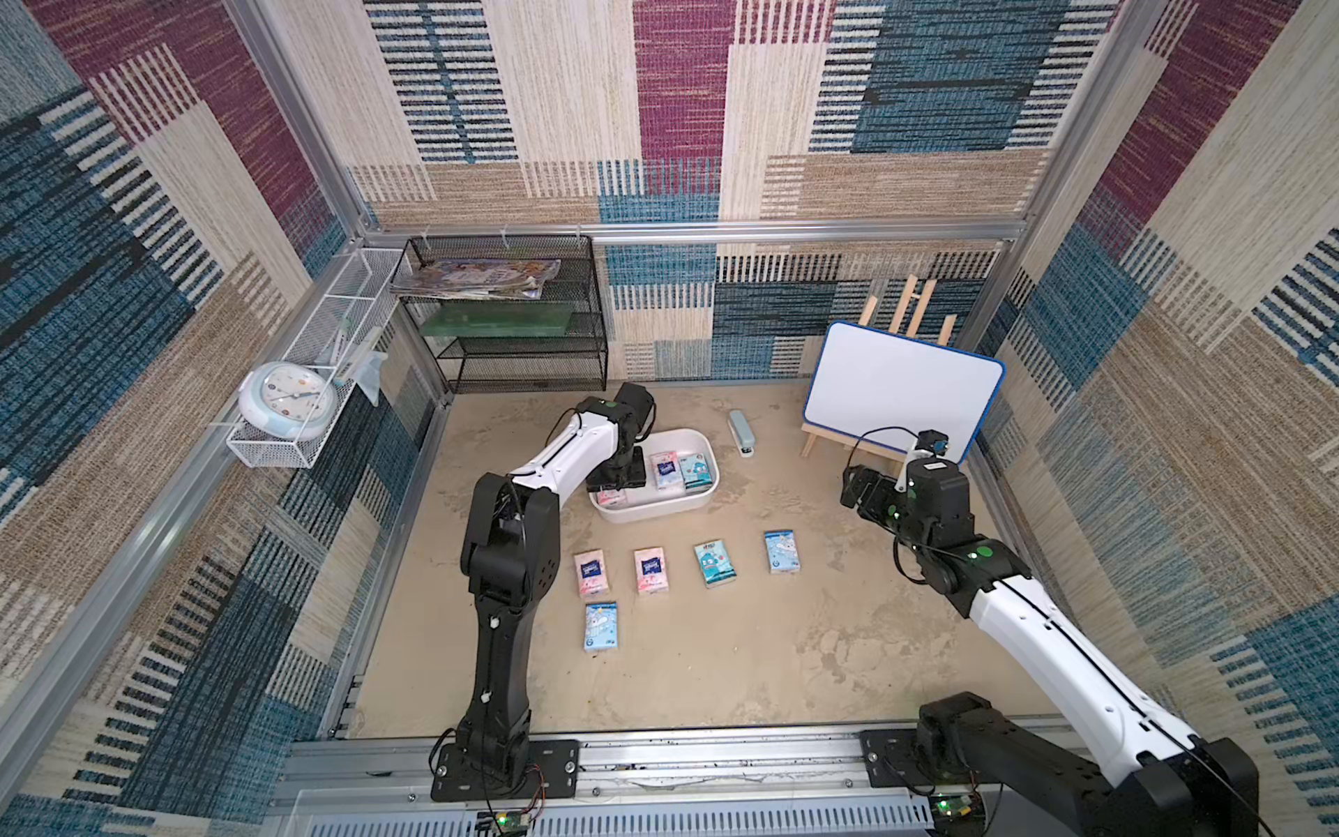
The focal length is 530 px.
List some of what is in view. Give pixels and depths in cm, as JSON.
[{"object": "teal cartoon tissue pack", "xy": [713, 559], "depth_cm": 92.5}, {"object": "black wire shelf rack", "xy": [466, 364], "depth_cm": 115.7}, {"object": "colourful magazine", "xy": [430, 282], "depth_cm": 84.4}, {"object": "green white tissue pack", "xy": [695, 469], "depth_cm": 104.1}, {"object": "green board on shelf", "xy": [451, 319], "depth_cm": 100.2}]
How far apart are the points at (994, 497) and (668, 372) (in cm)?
74.3
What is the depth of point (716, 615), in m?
0.897
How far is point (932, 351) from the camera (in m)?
0.896
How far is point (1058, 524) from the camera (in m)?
0.929
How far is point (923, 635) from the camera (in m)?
0.867
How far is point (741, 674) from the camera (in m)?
0.835
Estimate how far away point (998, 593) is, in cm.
53.3
